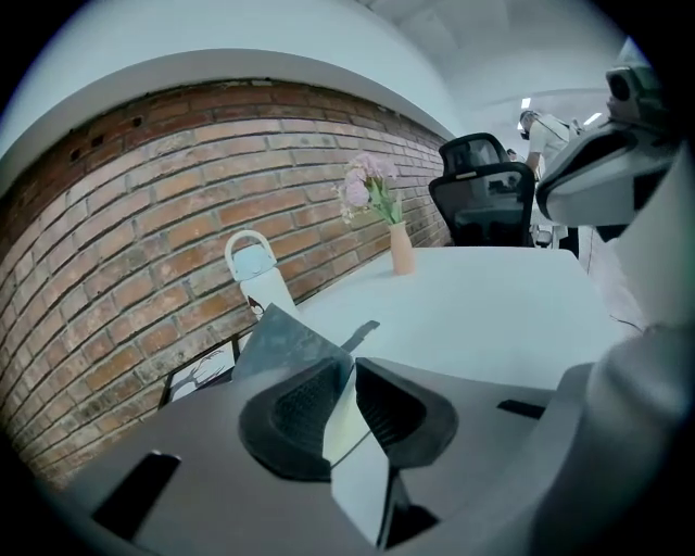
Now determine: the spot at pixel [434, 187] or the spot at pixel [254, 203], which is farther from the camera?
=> the spot at pixel [434, 187]
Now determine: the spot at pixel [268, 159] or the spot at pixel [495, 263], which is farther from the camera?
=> the spot at pixel [268, 159]
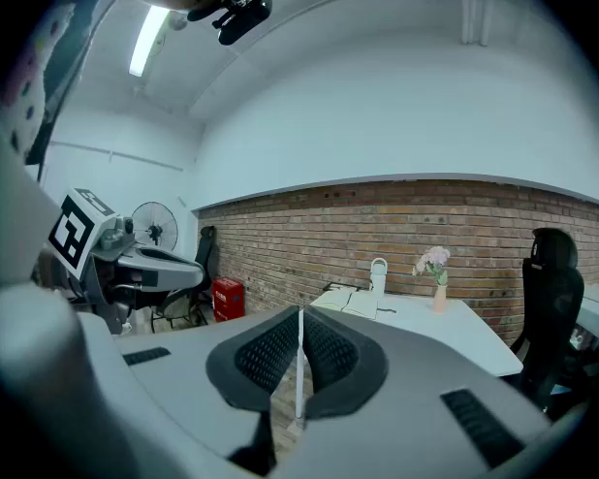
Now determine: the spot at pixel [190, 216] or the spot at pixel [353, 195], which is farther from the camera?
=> the spot at pixel [190, 216]
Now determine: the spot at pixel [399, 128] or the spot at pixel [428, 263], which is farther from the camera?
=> the spot at pixel [399, 128]
